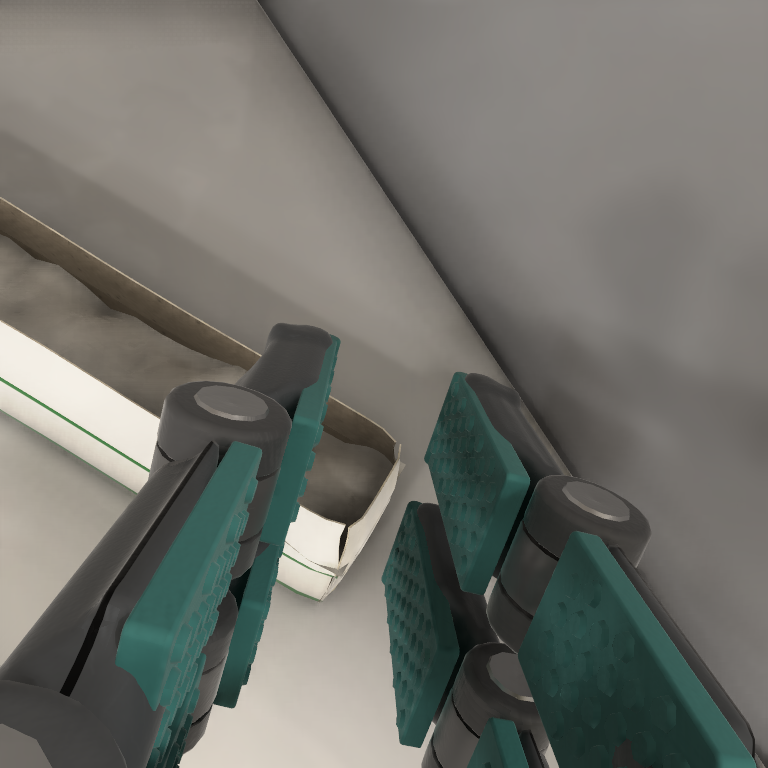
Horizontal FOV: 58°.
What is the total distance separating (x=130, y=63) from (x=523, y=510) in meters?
0.34

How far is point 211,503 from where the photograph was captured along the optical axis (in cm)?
6.6

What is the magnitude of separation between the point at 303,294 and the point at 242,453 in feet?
0.73

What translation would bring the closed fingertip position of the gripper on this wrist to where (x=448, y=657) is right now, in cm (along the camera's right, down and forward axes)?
(1.4, 1.9, -2.2)

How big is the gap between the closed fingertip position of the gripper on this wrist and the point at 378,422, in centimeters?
14.3

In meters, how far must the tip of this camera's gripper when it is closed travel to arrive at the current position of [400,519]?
0.13

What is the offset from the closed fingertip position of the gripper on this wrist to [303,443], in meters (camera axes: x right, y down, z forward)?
(-0.007, -0.014, -0.035)

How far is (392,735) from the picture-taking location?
21.0 centimetres

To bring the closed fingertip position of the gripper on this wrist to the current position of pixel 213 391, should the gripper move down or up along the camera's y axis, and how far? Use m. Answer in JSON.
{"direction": "up", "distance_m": 0.021}

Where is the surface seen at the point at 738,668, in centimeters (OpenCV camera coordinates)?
(12.2, 9.8, 23.8)

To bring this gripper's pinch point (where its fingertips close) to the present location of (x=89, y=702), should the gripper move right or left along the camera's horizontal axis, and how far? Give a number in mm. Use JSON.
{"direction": "left", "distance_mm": 16}

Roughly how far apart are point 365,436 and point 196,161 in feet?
0.58

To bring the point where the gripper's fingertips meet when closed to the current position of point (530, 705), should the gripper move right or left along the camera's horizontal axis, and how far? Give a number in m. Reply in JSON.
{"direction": "right", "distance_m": 0.024}

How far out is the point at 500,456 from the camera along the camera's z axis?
0.10m

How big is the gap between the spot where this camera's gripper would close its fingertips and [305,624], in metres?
0.11

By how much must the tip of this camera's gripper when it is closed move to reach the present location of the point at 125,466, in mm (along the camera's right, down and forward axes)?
(-76, 3, 87)

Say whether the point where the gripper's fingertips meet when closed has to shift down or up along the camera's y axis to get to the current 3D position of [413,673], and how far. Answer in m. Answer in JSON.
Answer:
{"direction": "down", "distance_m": 0.024}

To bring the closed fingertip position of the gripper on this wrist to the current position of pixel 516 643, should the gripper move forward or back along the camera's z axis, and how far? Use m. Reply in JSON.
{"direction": "back", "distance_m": 0.035}

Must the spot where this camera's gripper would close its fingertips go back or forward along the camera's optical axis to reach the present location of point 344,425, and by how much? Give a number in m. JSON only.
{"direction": "forward", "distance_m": 0.096}

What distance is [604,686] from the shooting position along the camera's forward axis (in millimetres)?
69
